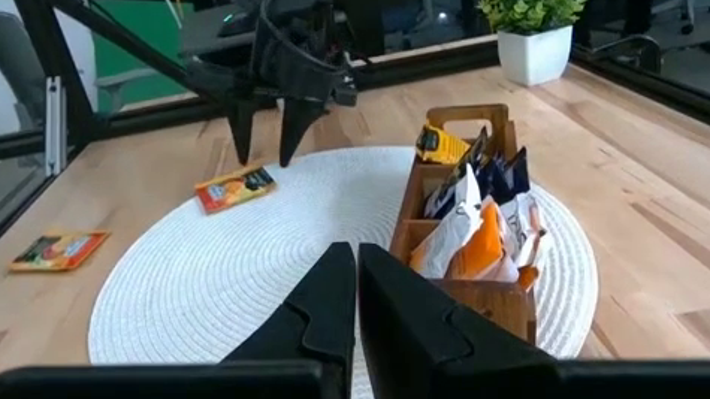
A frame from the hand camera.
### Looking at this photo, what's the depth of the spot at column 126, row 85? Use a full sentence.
The depth at the spot at column 126, row 85 is 190.5 cm.

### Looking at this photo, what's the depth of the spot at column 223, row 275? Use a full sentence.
The depth at the spot at column 223, row 275 is 37.5 cm.

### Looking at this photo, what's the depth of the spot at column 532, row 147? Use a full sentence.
The depth at the spot at column 532, row 147 is 49.7 cm.

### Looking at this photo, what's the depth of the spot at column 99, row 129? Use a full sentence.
The depth at the spot at column 99, row 129 is 71.6 cm.

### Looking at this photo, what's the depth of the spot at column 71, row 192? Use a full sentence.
The depth at the spot at column 71, row 192 is 56.7 cm.

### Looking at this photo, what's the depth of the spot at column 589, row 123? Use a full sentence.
The depth at the spot at column 589, row 123 is 52.5 cm.

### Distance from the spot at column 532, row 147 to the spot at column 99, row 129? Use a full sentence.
From the spot at column 99, row 129 to the spot at column 532, row 147 it is 61.5 cm.

